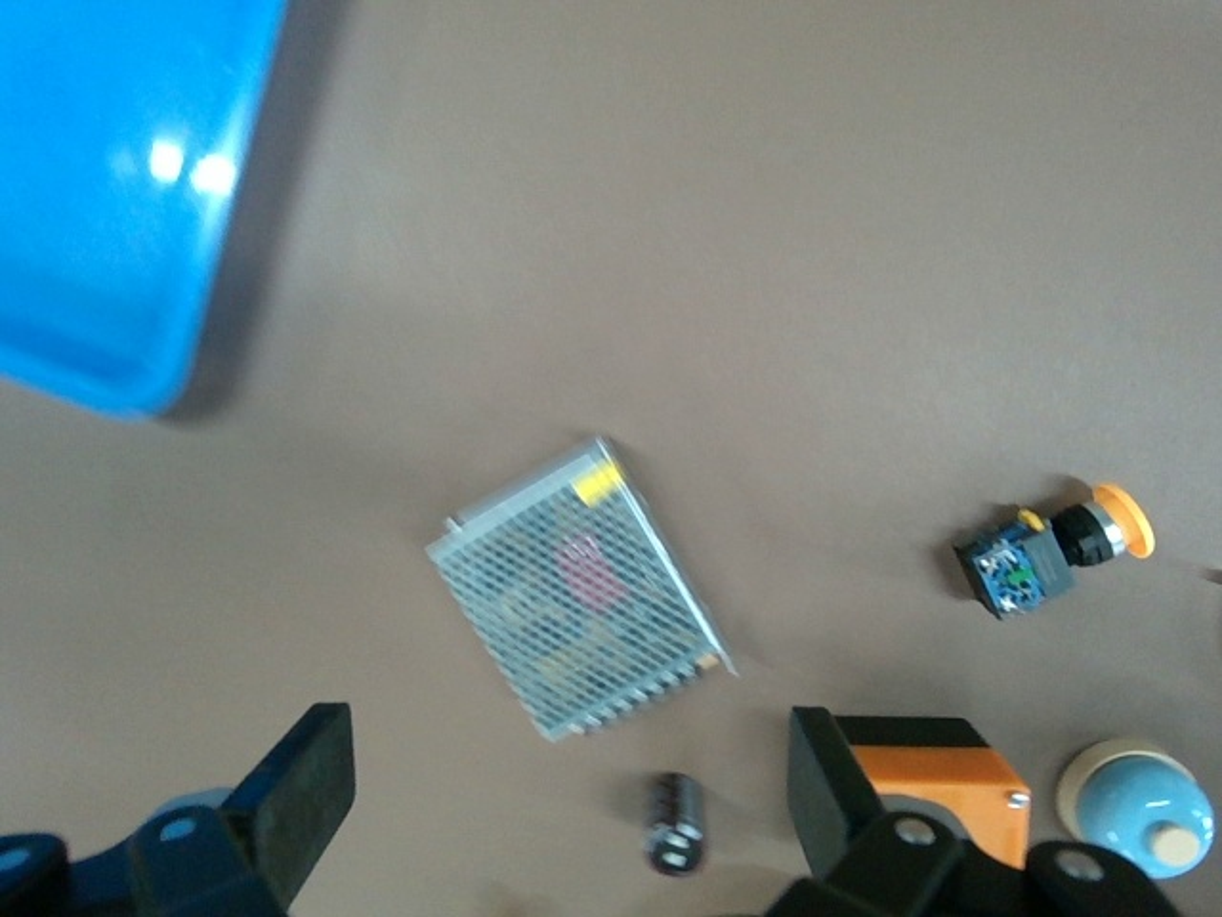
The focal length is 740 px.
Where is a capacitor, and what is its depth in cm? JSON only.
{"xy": [673, 824], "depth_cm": 35.4}
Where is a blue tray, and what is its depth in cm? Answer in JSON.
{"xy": [115, 213], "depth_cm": 37.2}
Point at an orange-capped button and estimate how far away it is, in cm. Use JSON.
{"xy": [1054, 551], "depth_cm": 34.6}
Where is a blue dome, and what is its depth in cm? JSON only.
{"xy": [1140, 809], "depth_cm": 34.9}
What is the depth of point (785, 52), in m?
0.344
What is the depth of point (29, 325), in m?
0.380
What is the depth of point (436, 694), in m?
0.401
